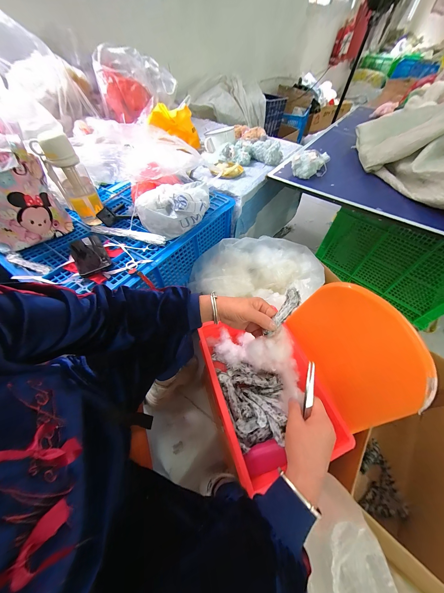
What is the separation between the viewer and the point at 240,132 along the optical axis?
1.033m

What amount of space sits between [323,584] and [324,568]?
0.056ft

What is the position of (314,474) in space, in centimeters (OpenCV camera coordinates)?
(12.4, 23.6, 26.4)

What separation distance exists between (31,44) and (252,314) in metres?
1.137

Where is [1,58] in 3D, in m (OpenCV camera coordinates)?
(-0.706, -0.760, 0.636)

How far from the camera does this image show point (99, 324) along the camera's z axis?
347mm

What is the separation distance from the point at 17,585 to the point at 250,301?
37.9cm

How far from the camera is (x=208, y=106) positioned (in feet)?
4.145

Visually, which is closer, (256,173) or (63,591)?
(63,591)

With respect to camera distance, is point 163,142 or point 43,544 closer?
point 43,544

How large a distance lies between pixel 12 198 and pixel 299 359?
2.652 feet

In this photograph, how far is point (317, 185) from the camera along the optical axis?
2.587 ft

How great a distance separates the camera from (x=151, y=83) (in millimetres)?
946

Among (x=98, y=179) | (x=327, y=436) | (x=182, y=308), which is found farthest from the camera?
(x=98, y=179)

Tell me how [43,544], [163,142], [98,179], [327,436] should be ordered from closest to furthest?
1. [43,544]
2. [327,436]
3. [98,179]
4. [163,142]

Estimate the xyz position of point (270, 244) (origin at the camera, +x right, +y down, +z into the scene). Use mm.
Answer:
(183, -196, 747)

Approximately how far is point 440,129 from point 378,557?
1.176 meters

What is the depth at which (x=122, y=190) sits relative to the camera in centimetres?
75.6

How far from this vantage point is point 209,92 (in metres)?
1.320

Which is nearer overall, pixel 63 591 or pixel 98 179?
pixel 63 591

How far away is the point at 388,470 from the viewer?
2.216 ft

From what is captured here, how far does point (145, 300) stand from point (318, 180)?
2.776ft

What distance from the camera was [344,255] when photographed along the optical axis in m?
1.096
